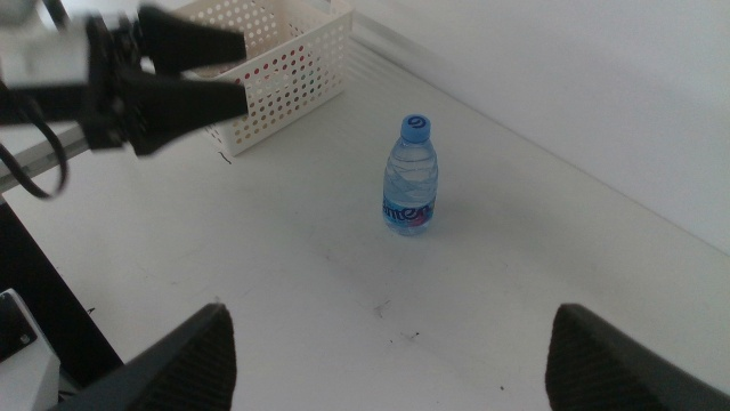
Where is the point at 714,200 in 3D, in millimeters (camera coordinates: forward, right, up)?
(625, 422, 5)

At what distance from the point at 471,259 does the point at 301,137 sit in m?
0.316

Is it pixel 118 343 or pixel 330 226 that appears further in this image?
pixel 330 226

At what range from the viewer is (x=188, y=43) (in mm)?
378

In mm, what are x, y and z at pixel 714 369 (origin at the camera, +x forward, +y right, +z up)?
(556, 377, -177)

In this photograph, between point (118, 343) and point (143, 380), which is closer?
point (143, 380)

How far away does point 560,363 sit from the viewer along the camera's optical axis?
11.2 cm

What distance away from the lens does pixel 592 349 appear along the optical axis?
3.84 inches

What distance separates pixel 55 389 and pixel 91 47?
37.1 centimetres

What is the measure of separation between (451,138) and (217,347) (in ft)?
2.351

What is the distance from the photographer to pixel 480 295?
618 millimetres

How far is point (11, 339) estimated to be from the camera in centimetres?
51.4

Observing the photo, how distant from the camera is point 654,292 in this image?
622 mm

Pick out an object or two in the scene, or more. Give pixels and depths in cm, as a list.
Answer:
- bottle (412, 177): 58.2 cm

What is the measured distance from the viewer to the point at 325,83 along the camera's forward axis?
2.614 feet

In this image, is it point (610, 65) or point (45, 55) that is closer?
point (45, 55)

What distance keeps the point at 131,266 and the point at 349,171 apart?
1.013 ft

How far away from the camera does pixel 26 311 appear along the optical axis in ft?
1.778
